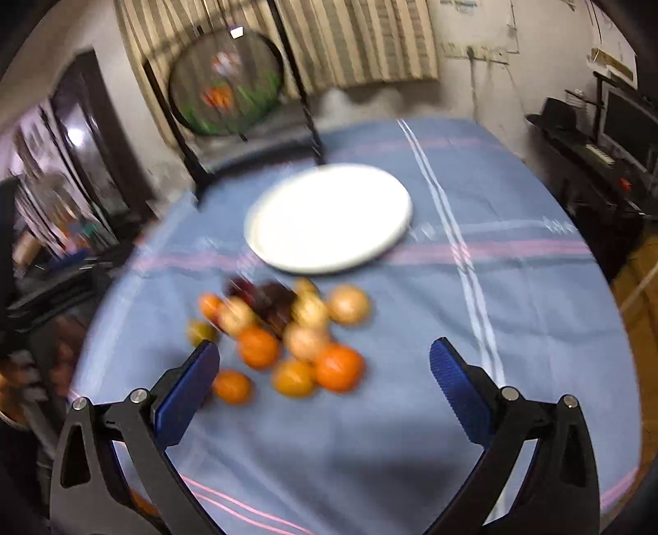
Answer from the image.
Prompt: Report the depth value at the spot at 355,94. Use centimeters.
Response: About 95.6 cm

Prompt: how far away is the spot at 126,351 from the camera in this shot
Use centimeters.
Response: About 32.1 cm

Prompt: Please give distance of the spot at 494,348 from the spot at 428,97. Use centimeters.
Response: About 115.2 cm

